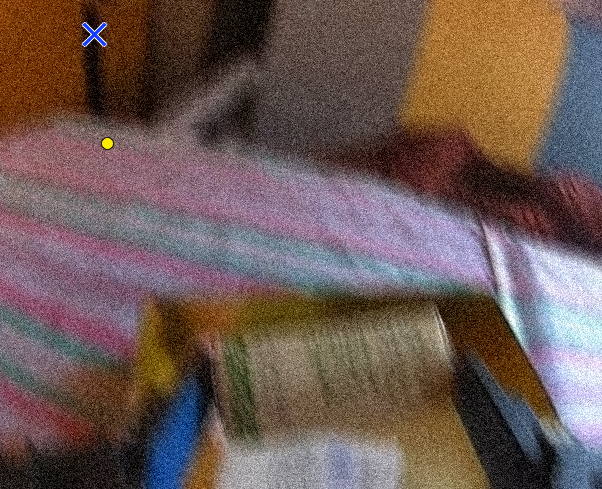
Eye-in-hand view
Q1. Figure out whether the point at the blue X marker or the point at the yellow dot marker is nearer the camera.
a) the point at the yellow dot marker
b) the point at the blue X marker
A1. a

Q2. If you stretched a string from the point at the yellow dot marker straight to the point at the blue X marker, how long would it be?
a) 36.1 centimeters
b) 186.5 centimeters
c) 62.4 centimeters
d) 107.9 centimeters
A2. c

